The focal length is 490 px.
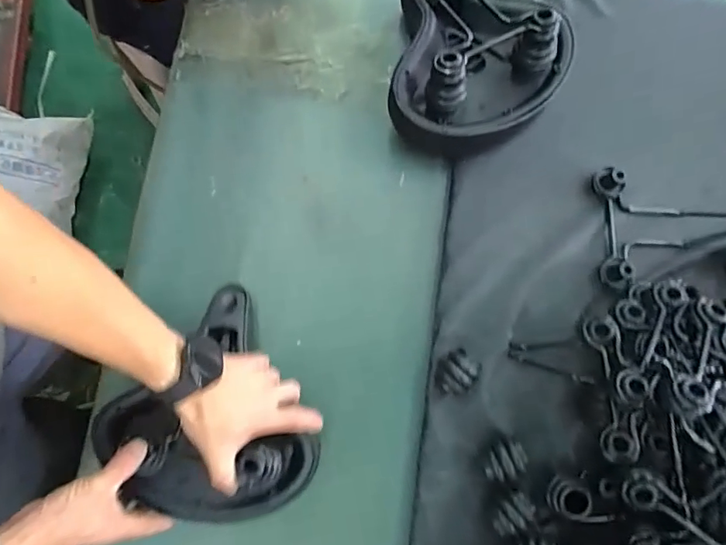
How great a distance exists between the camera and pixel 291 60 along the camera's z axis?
0.704 metres

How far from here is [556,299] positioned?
65.1cm

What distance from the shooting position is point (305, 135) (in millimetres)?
686

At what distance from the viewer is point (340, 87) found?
0.699m

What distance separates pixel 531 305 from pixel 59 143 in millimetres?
1252

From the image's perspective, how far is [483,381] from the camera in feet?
2.052

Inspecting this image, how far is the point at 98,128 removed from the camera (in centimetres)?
138.0

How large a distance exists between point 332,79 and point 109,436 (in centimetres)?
54.6

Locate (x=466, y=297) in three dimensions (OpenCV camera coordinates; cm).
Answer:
(13.0, 3.1, 63.9)

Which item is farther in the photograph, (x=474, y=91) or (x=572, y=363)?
(x=474, y=91)

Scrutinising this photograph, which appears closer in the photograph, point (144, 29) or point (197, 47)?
point (197, 47)

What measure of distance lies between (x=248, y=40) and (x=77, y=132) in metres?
0.866

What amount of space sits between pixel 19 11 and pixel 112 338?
5.088 feet

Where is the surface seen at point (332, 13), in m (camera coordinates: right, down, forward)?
(-0.047, -0.387, 0.736)

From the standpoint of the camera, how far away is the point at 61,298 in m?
0.343

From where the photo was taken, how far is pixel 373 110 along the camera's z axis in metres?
0.695

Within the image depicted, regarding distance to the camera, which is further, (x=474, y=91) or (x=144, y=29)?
(x=144, y=29)

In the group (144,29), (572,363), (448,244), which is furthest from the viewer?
(144,29)

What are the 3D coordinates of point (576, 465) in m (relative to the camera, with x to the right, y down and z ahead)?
(0.259, 0.236, 0.631)

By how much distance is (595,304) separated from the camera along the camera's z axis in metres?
0.652

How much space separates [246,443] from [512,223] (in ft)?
1.415

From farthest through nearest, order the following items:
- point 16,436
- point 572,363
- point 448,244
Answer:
point 448,244 > point 572,363 > point 16,436

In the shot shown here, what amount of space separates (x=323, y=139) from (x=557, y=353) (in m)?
0.408
